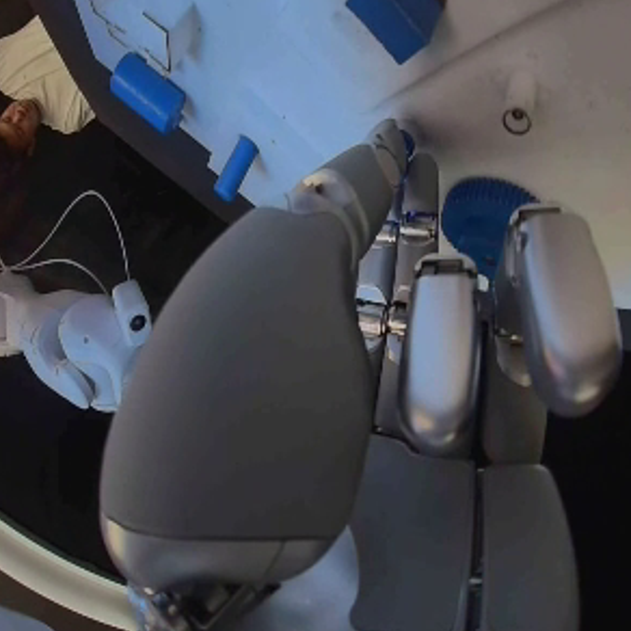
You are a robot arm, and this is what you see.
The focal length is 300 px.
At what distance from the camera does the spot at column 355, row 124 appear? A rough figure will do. 13 cm
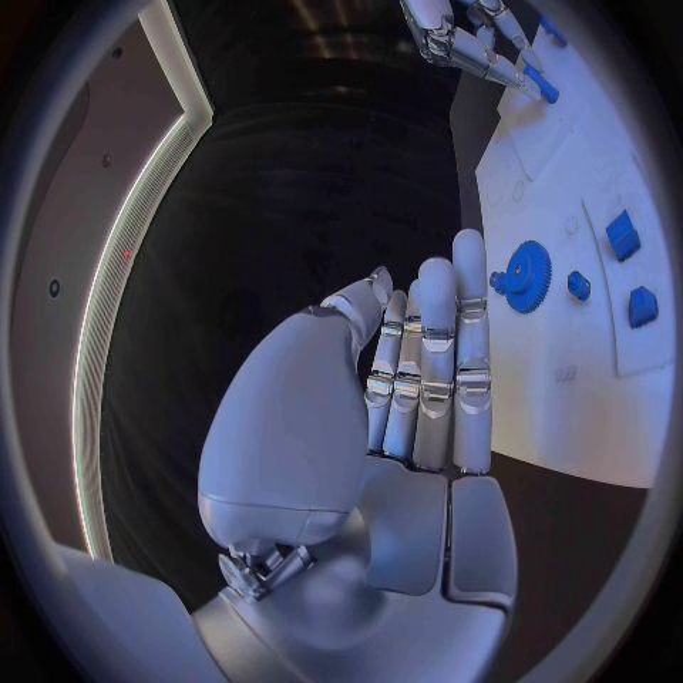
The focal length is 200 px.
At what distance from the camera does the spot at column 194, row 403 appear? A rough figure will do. 60 cm
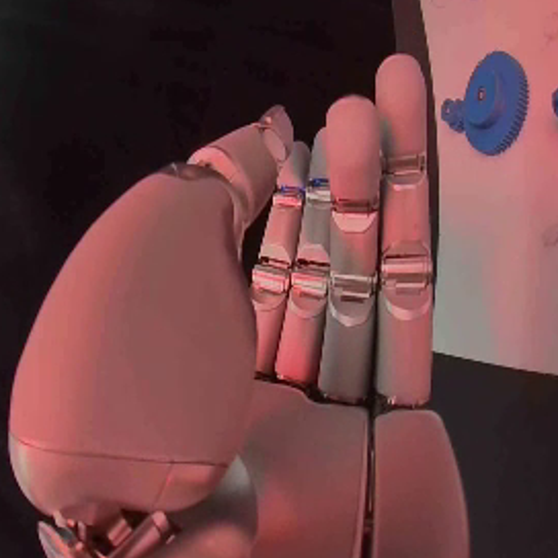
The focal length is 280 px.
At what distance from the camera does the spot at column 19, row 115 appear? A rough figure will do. 51 cm
